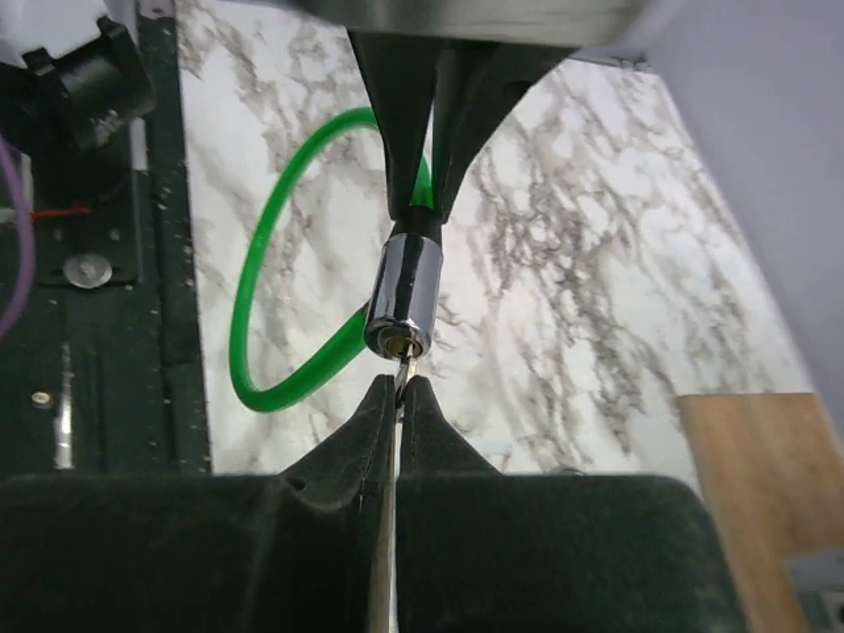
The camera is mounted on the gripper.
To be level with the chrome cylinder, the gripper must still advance 2.2 centimeters.
